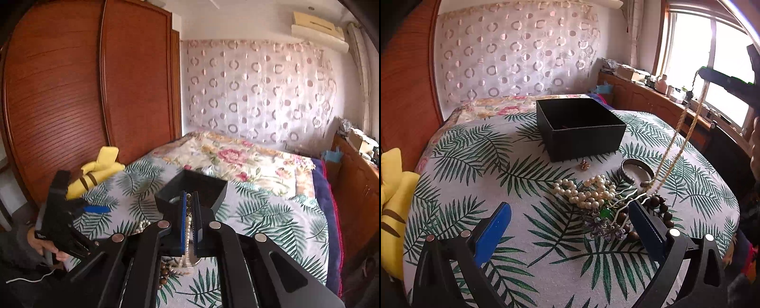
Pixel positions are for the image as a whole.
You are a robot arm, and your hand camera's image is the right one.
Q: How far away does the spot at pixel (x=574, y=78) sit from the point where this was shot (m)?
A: 1.93
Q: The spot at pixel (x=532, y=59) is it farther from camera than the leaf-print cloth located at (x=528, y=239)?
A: Yes
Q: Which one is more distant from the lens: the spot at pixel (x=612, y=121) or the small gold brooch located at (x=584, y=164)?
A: spot at pixel (x=612, y=121)
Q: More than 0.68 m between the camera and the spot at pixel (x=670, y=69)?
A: Yes
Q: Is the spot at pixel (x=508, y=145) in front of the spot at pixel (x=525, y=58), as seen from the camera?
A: Yes
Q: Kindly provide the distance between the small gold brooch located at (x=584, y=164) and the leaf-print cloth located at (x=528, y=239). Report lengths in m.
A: 0.13
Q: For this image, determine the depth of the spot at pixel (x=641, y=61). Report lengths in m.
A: 1.60
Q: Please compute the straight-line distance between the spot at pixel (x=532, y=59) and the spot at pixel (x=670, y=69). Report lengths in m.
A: 1.90
